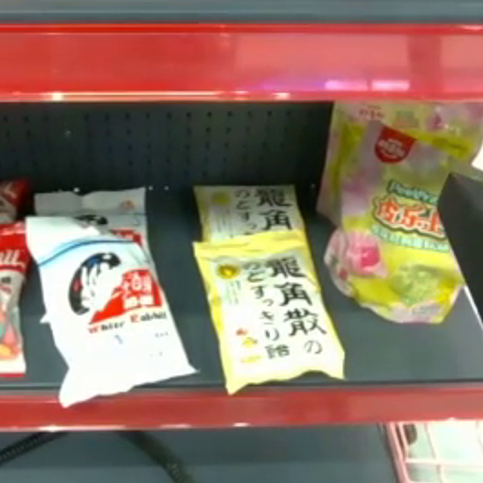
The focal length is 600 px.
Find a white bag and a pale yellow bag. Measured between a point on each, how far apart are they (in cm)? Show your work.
White bag: at (106, 307), depth ≈ 58.4 cm
Pale yellow bag: at (267, 288), depth ≈ 62.8 cm
Difference across the image ≈ 16.3 cm
Depth difference = 62.8 - 58.4 = 4.4 cm
Straight-line distance = √(difference across the image² + depth difference²) = √(16.3² + 4.4²) = 16.9 cm
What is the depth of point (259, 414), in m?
0.58
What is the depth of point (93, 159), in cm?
70.8
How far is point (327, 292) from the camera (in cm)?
65.9
